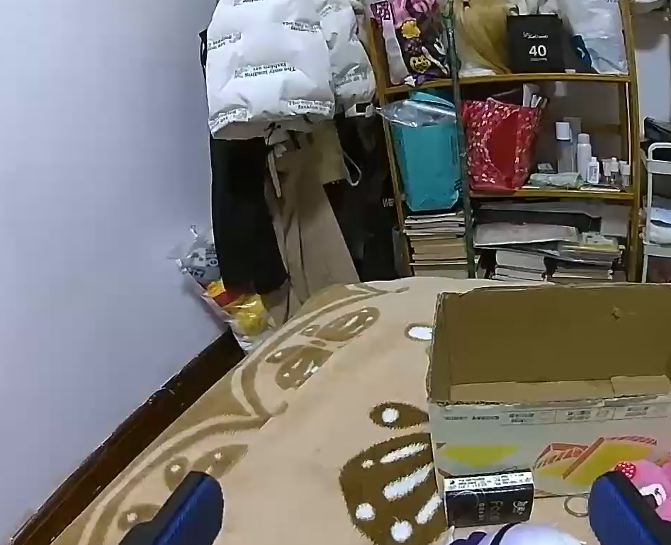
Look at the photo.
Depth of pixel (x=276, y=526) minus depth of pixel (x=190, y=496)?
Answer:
22.6 centimeters
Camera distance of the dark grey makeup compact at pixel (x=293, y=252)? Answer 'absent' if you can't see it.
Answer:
absent
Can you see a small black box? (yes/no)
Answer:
Yes
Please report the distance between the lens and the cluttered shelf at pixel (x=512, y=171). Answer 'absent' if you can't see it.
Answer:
108.3 centimeters
